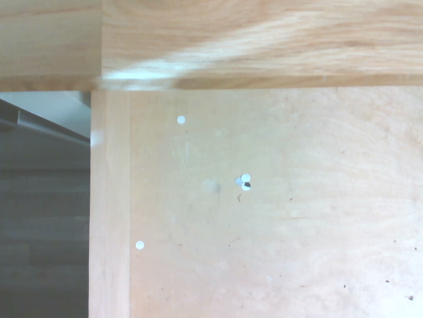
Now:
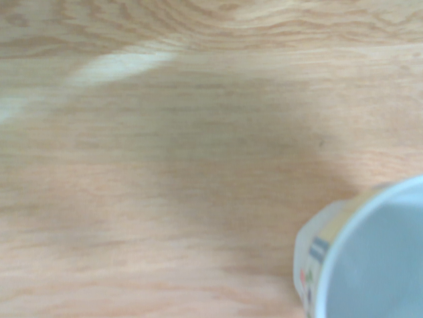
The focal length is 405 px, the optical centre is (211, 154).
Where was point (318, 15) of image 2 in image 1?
out of view
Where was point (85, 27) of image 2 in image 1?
out of view
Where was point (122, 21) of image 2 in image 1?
out of view
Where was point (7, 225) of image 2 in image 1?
out of view
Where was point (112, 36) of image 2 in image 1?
out of view
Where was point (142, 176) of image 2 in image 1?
out of view
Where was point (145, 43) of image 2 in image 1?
out of view
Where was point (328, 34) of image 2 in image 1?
out of view
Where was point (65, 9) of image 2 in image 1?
out of view
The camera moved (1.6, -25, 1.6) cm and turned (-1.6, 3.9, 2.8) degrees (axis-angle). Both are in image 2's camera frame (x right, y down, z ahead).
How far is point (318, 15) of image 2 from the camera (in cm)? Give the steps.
In image 1: out of view, so can't triangulate
Depth ≈ 21.3 cm
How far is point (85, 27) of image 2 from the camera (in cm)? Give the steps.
In image 1: out of view, so can't triangulate
Depth ≈ 20.8 cm
